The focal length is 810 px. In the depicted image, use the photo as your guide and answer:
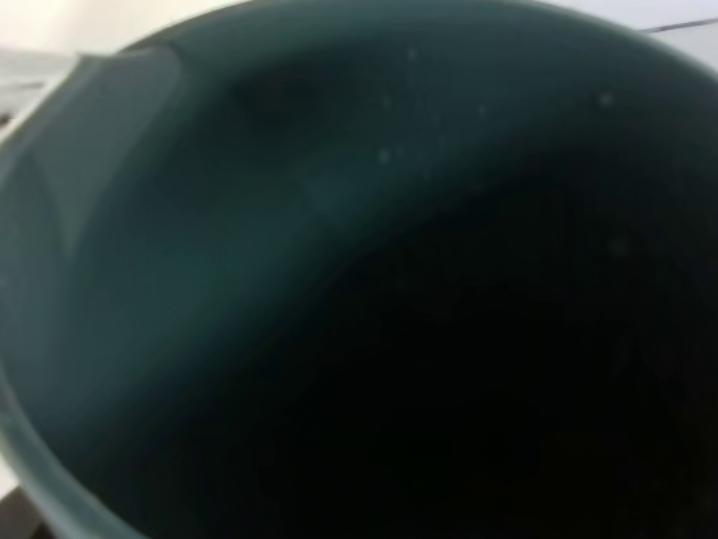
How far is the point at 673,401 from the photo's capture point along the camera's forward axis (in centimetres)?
11.8

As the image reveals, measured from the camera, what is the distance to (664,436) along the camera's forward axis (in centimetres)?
12.0

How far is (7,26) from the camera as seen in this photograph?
30.5 centimetres

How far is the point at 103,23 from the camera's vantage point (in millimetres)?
352

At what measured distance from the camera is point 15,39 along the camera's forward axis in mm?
309

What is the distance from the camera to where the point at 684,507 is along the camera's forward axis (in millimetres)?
114

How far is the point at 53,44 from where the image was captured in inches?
12.76

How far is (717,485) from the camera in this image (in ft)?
0.345

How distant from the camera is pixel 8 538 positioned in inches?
3.38
